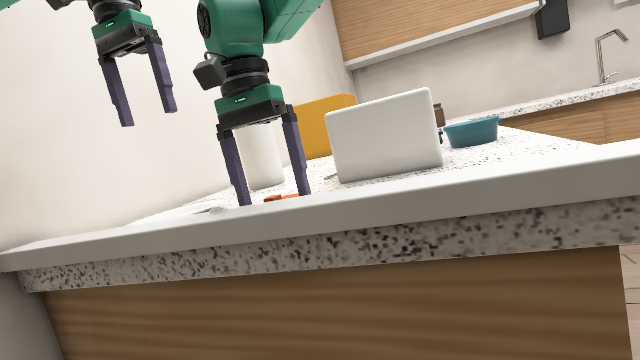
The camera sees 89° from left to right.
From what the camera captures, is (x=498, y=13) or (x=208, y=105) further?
(x=498, y=13)

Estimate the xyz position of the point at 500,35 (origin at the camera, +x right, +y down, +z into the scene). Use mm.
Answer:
(1506, -1206, 2709)

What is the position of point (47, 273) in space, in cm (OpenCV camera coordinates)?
(-41.5, 14.2, 49.4)

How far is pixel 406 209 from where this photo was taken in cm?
27.9

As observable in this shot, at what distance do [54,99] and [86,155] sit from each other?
11.5 cm

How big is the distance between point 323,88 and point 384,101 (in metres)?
1.77

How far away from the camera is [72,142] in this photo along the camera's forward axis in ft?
2.08

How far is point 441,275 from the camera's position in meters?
0.32

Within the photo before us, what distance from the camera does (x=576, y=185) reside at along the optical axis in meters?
0.24

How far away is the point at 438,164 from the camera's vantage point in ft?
1.71

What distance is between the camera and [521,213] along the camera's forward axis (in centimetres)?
26.9

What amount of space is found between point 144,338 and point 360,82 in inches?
117.68

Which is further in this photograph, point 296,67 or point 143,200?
point 296,67

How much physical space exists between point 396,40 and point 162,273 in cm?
279.7

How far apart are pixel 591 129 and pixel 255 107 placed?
2.23 m

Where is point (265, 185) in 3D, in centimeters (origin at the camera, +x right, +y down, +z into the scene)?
(-13.4, 1.4, 79.8)

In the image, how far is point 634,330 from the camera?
4.088 ft

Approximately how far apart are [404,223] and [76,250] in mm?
425

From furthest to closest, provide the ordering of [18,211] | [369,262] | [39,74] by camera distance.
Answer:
[39,74]
[18,211]
[369,262]

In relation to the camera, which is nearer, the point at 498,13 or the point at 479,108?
the point at 498,13

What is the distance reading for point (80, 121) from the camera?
65.6 cm

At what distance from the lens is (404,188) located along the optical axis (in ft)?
0.93

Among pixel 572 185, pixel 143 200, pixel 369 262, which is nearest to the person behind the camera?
pixel 572 185
